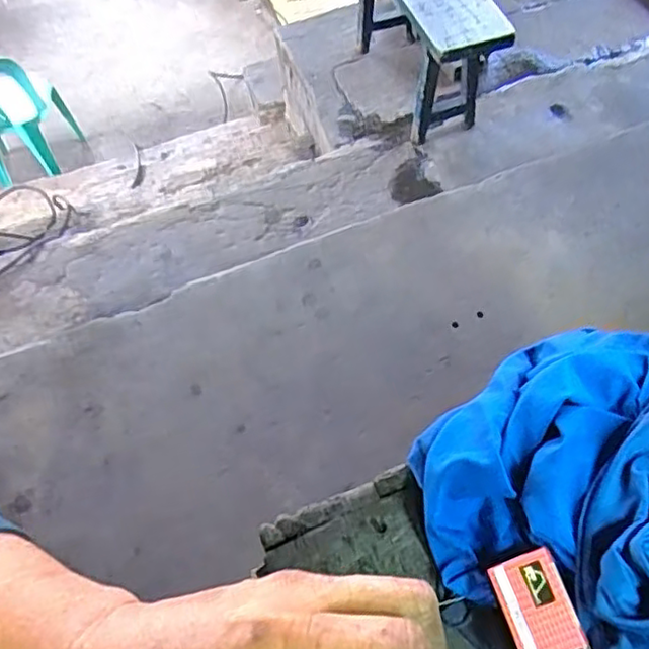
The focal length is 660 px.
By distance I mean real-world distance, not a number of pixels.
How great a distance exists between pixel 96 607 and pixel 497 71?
2.488 m

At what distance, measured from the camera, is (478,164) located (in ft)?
7.302

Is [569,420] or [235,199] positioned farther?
[235,199]

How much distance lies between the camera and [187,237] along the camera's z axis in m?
2.043

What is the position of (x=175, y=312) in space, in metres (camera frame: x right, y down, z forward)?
(-0.354, -0.031, 1.622)

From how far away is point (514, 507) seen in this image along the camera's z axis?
458 mm

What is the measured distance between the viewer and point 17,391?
1558 mm

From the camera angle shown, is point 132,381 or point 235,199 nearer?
point 132,381

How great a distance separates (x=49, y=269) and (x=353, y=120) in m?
1.098

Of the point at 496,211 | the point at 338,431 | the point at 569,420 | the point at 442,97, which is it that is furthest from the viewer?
the point at 442,97

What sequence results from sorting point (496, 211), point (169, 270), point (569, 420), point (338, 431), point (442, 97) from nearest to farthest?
point (569, 420) → point (338, 431) → point (496, 211) → point (169, 270) → point (442, 97)

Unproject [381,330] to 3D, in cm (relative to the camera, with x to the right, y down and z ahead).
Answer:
(13.7, 1.3, 155.8)

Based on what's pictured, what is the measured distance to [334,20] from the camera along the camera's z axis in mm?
2482

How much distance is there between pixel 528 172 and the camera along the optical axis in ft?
5.790

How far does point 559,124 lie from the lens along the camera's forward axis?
85.72 inches

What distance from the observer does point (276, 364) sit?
1.531 metres

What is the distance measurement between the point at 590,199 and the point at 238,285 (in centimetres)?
96.4

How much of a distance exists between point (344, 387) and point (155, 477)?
0.447 metres

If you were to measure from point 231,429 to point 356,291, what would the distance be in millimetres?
450

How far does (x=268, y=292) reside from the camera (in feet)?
5.353

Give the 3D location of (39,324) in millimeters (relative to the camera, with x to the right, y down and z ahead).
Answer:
(-802, -3, 1949)

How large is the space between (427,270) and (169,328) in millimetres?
641

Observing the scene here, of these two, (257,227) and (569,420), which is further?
(257,227)
